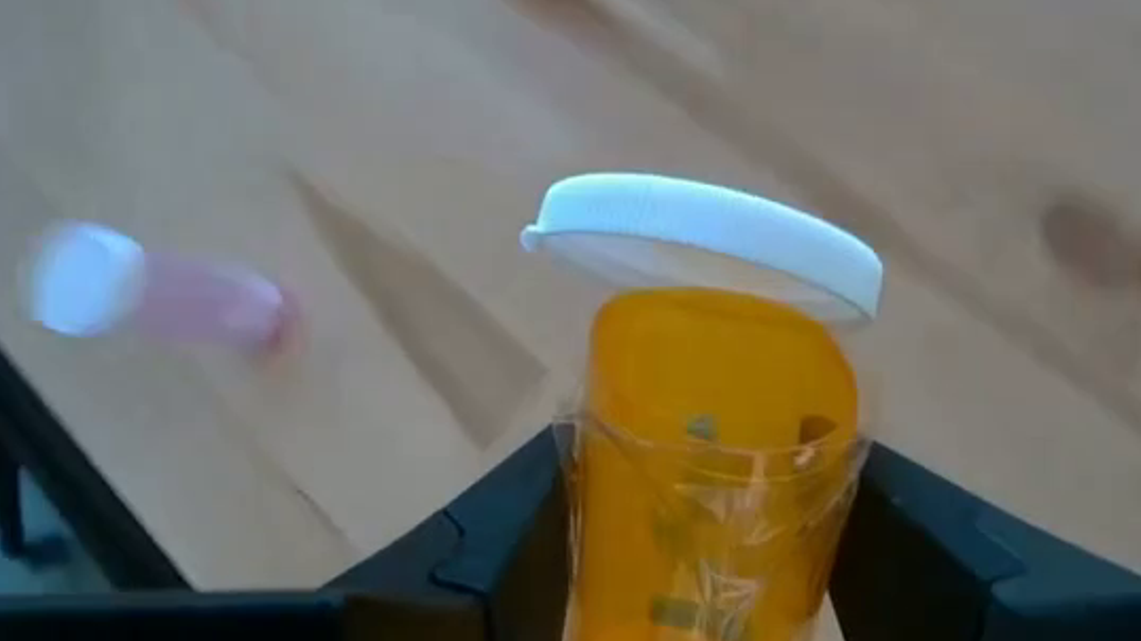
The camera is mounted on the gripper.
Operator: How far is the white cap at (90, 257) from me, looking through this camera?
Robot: 7 inches
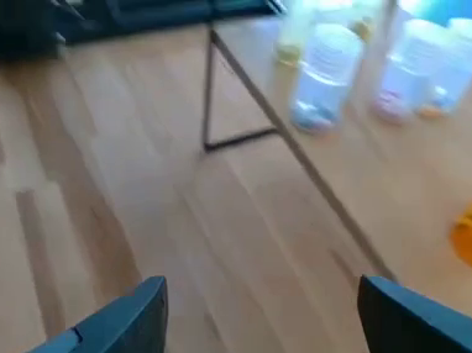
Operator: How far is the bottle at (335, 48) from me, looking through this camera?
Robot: 9 inches
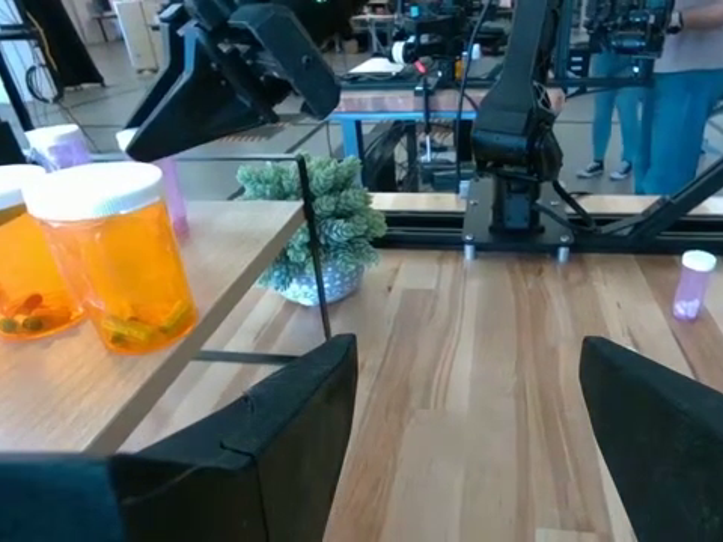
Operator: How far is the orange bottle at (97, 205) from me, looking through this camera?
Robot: 7 inches
